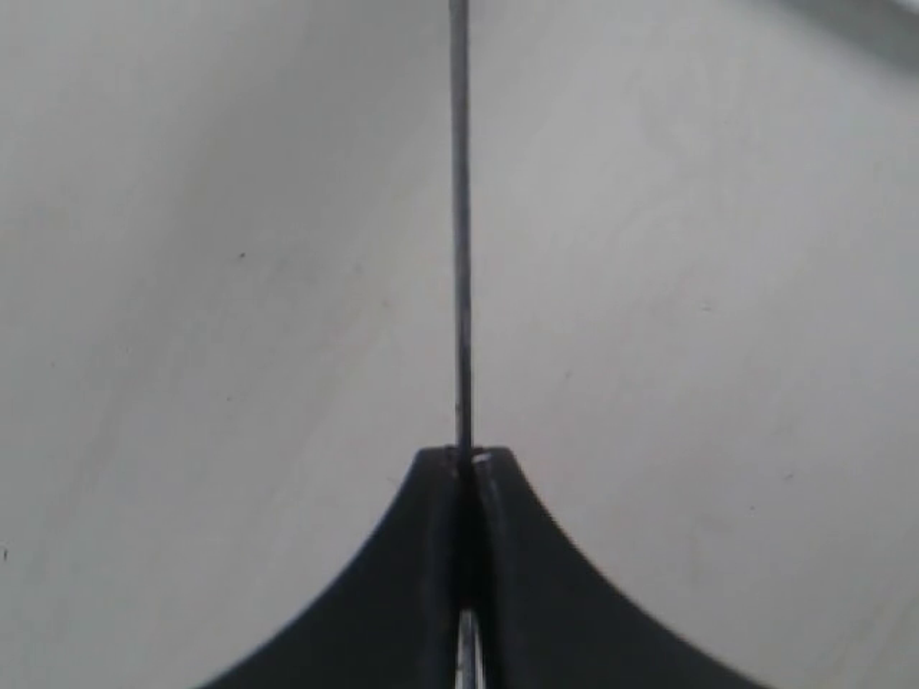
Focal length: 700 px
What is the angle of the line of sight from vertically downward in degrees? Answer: around 11°
